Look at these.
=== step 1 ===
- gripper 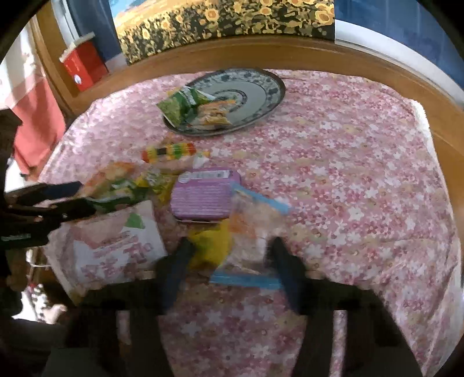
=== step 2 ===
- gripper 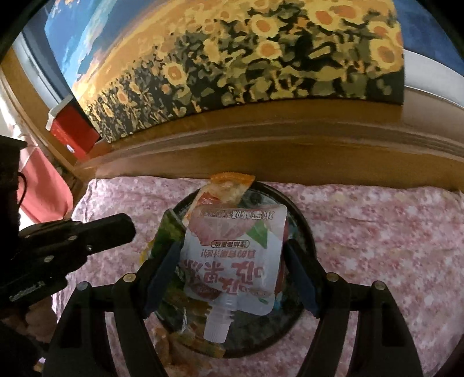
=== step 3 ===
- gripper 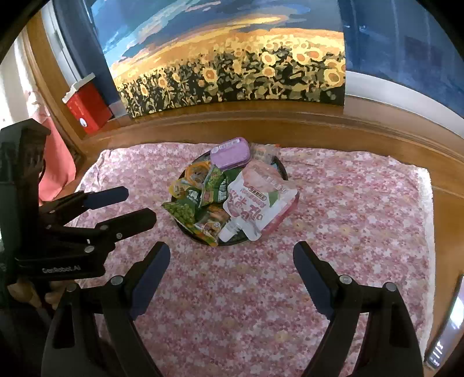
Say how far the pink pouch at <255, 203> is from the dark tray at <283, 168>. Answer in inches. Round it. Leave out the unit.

3

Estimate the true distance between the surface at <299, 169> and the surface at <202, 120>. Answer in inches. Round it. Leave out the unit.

7

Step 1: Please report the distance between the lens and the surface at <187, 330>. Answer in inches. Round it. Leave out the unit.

3

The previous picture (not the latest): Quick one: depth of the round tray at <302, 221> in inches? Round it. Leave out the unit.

5

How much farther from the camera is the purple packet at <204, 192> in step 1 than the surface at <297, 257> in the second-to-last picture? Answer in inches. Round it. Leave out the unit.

2

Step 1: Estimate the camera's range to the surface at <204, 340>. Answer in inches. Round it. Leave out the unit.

3

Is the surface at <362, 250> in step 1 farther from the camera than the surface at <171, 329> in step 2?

No

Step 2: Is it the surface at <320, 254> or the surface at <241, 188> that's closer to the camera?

surface at <320, 254>

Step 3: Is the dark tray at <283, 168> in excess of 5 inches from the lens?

Yes

